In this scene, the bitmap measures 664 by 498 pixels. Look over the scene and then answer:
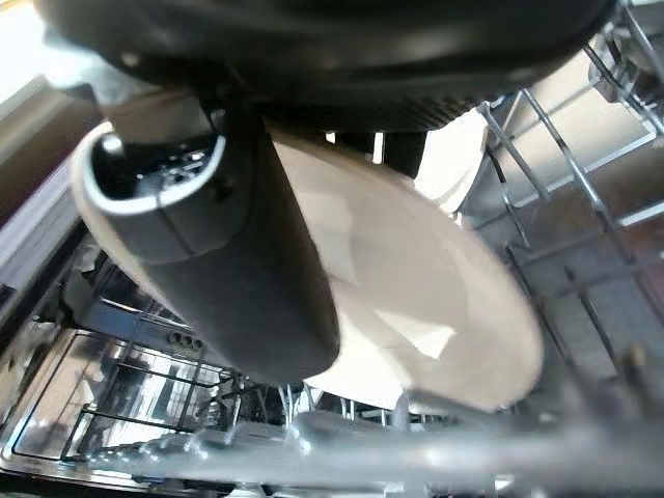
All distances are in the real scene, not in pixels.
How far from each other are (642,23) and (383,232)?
0.771 ft

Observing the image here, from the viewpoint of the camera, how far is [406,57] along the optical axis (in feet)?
0.162

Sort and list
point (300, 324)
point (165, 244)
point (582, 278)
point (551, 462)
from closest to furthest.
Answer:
point (165, 244), point (300, 324), point (551, 462), point (582, 278)

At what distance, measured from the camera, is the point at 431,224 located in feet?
0.345

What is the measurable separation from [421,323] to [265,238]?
0.113 m

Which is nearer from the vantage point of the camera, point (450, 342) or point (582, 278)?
point (450, 342)

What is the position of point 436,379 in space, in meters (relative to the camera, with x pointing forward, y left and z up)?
(0.172, -0.057, -0.066)

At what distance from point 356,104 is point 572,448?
5.33 inches

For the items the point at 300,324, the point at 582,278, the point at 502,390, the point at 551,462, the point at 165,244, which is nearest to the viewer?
the point at 165,244

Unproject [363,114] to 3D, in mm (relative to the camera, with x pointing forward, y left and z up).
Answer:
(67, -7, 31)

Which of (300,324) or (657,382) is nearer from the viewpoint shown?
(300,324)

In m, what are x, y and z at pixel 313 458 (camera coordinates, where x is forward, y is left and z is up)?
(0.143, 0.008, -0.091)

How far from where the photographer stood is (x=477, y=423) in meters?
0.130

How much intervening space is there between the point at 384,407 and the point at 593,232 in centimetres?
18.5

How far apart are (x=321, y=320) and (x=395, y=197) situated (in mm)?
45

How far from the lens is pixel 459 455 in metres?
0.121

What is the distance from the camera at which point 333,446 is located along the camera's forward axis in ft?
0.466

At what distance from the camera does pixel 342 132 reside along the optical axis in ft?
0.260

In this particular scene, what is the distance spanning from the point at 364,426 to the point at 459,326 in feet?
0.207

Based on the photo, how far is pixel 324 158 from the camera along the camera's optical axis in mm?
89

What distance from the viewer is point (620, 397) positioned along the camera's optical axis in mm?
150

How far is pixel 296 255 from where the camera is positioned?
6.9 cm

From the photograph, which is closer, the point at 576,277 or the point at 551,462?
the point at 551,462
